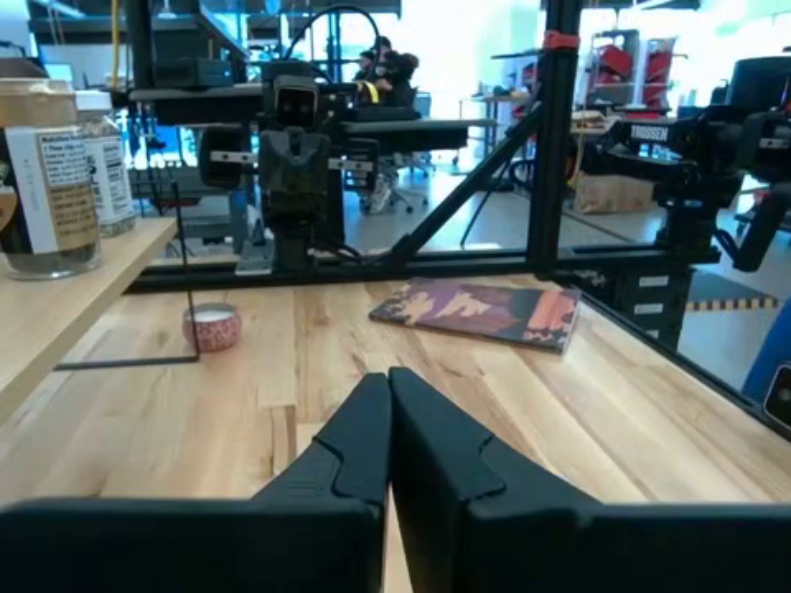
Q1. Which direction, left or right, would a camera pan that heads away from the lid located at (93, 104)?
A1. right

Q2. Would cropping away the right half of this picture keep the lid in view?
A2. yes

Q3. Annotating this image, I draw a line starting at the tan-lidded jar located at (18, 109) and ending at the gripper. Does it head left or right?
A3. right

